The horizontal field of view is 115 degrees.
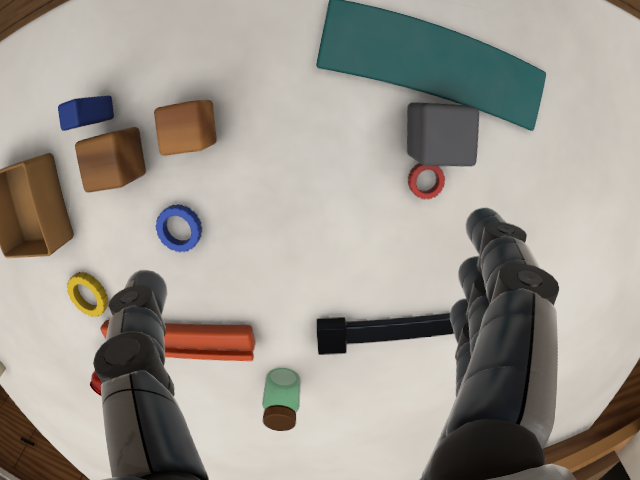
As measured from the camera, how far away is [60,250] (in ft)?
1.253

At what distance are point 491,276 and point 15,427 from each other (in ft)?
11.128

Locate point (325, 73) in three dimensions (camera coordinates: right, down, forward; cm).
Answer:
(0.6, -17.2, 29.9)

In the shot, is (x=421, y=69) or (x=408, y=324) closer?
(x=421, y=69)

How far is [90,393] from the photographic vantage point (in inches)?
21.08

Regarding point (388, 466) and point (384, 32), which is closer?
point (384, 32)

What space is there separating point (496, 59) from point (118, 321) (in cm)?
39.8

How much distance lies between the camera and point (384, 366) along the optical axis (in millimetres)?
475

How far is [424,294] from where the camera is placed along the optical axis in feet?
1.366

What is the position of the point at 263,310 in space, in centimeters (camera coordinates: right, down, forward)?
(-7.7, 9.6, 42.3)

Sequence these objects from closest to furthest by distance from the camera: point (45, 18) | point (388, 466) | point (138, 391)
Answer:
point (138, 391), point (45, 18), point (388, 466)

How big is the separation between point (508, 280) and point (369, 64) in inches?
11.34

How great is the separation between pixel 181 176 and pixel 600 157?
57.2 cm

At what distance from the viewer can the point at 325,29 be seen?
0.273 meters

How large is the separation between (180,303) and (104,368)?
375 mm

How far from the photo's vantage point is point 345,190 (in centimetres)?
35.4

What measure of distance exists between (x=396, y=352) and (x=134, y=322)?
435 mm

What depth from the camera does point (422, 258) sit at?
39.2 centimetres

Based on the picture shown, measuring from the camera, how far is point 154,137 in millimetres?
322

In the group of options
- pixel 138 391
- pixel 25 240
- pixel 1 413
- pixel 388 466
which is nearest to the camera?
pixel 138 391

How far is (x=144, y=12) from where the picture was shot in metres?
0.257

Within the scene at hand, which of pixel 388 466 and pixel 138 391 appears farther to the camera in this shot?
pixel 388 466

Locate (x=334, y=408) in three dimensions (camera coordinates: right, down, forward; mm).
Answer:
(26, 304, 522)
